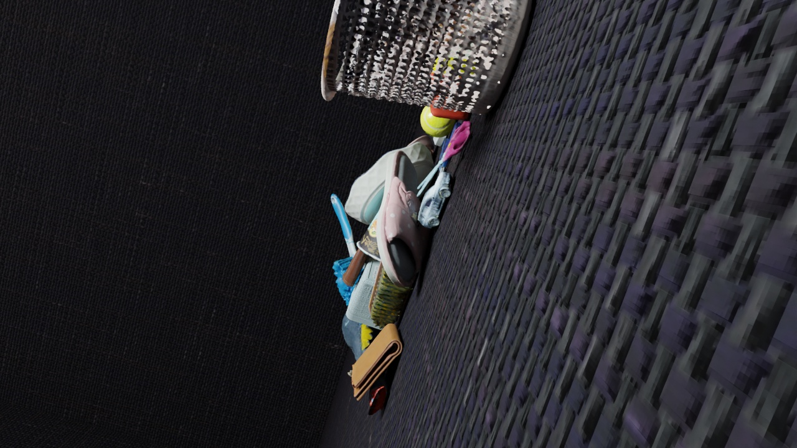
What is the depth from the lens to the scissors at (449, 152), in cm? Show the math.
Edges: (468, 120), (418, 197)
Real size across the view ≈ 13.3 cm
Size in the image = √((468 - 418)² + (197 - 120)²) = 92 px
Focal length ≈ 570 px
Distance = focal length × real size / size in the image = 570 × 13.3 / 92 = 82.4 cm
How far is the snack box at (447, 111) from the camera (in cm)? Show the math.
Edges: (435, 62), (468, 119)
Real size across the view ≈ 10.1 cm
Size in the image = √((468 - 435)² + (119 - 62)²) = 66 px
Distance = focal length × real size / size in the image = 570 × 10.1 / 66 = 87.2 cm
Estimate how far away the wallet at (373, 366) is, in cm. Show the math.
Edges: (398, 333), (352, 386)
Real size across the view ≈ 11.0 cm
Size in the image = √((398 - 352)² + (386 - 333)²) = 70 px
Distance = focal length × real size / size in the image = 570 × 11.0 / 70 = 89.6 cm
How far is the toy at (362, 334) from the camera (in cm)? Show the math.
Edges: (343, 317), (378, 333)
Real size across the view ≈ 9.3 cm
Size in the image = √((378 - 343)² + (333 - 317)²) = 38 px
Distance = focal length × real size / size in the image = 570 × 9.3 / 38 = 139.5 cm
